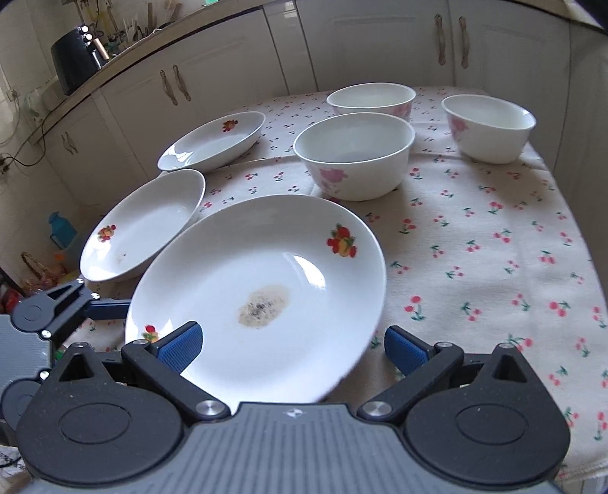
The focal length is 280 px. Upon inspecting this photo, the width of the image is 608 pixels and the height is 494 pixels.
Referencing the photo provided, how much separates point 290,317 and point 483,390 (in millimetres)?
140

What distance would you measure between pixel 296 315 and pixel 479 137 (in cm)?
23.7

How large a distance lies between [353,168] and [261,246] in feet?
0.313

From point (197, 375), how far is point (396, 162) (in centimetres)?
21.1

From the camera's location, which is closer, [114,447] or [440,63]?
[114,447]

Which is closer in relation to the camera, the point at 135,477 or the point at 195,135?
the point at 135,477

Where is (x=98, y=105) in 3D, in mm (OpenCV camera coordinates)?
(-828, -650, 843)

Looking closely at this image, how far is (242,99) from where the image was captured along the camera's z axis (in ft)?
2.500

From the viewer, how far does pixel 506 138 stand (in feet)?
0.637

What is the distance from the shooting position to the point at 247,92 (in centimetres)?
74.0

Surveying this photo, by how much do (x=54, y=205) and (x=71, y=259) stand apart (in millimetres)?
405

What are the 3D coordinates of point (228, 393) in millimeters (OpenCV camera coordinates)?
(-41, 81, 156)

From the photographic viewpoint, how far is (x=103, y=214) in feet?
4.811

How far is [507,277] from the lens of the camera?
0.157 m

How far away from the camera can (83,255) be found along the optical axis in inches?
10.79

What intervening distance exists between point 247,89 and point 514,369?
0.888m

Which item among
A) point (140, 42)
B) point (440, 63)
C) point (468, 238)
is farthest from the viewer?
point (140, 42)

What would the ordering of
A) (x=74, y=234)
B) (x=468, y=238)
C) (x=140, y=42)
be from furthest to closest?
(x=74, y=234), (x=140, y=42), (x=468, y=238)

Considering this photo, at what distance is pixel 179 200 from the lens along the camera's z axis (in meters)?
0.332

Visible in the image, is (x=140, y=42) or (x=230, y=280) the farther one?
(x=140, y=42)

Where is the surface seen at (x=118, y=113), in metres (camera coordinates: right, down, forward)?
(-0.714, -0.595, 0.869)

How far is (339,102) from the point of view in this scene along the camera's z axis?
0.332 m

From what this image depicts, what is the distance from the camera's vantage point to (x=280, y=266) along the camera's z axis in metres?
0.214
